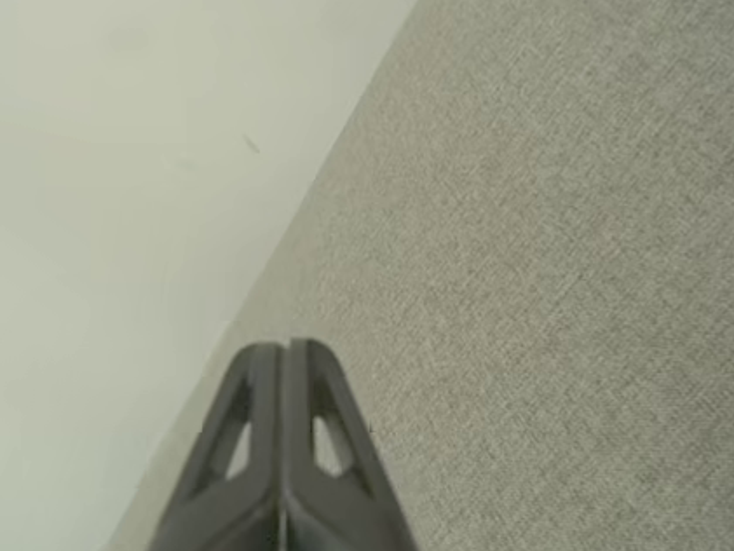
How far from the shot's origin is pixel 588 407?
223mm

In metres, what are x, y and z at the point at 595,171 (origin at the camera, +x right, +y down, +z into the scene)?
(0.068, -0.031, 0.263)

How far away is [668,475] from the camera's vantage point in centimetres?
19.4

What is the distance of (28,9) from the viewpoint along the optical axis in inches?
21.84

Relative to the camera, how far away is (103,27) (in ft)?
1.87

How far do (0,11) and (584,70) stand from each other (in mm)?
414

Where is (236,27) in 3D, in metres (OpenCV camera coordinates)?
(-0.088, -0.166, 0.584)

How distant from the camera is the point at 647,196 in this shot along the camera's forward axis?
238mm

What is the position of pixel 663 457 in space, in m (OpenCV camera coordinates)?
(0.067, 0.042, 0.197)

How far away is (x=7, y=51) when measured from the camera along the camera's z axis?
0.56 metres

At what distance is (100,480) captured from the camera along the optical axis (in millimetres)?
722

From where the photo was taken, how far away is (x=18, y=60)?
0.57 metres

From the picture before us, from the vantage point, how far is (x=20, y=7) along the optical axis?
1.814 ft

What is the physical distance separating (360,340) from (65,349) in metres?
0.39
